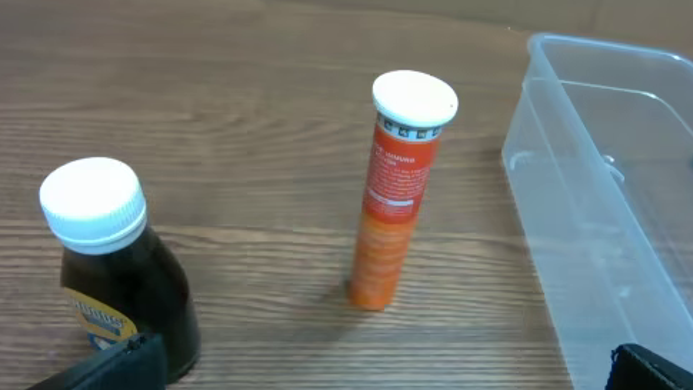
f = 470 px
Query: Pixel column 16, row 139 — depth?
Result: 34.5 cm.
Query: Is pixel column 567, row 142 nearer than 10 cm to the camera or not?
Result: No.
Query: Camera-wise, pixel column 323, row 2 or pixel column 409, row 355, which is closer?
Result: Pixel column 409, row 355.
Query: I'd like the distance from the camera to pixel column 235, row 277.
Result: 27.5 cm.
